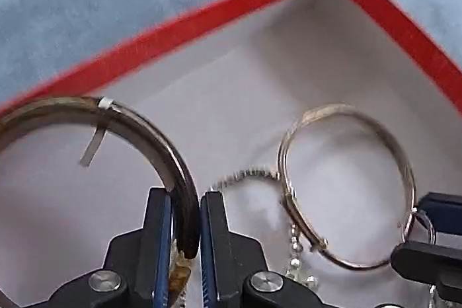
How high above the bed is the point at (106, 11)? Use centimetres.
approximately 0.0 cm
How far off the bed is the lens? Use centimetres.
approximately 13.7 cm
